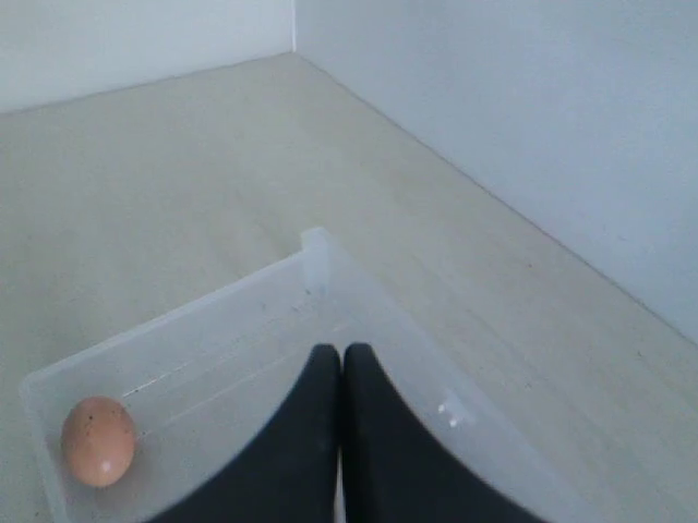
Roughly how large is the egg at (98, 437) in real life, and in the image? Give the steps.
Physical size ≈ 5.4 cm
Edges: (98, 397), (98, 486)
Size in the image = 486 - 397 = 89 px
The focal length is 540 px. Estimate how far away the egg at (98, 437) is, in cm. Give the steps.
Depth = focal length × physical size / size in the image = 540 × 5.4 / 89 = 32.8 cm
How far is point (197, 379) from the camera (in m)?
0.41
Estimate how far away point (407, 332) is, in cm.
45.9
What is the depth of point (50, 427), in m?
0.38
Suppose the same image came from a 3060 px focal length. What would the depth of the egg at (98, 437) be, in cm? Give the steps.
Depth = focal length × physical size / size in the image = 3060 × 5.4 / 89 = 185.7 cm
